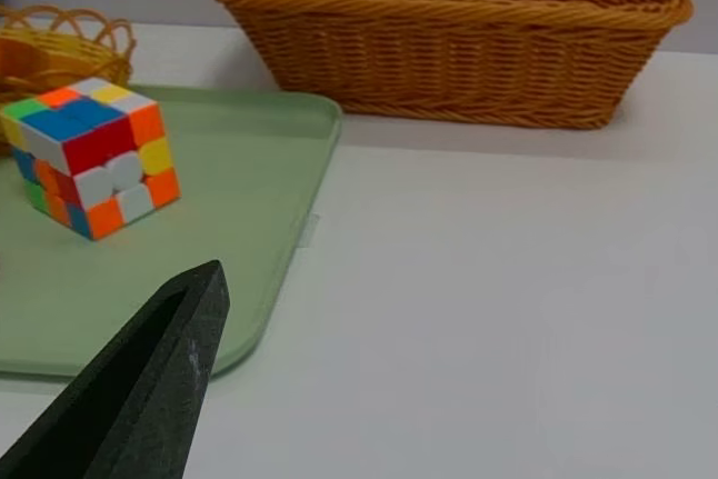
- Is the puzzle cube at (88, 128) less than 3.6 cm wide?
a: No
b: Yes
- a
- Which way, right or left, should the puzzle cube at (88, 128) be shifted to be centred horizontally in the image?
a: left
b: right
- b
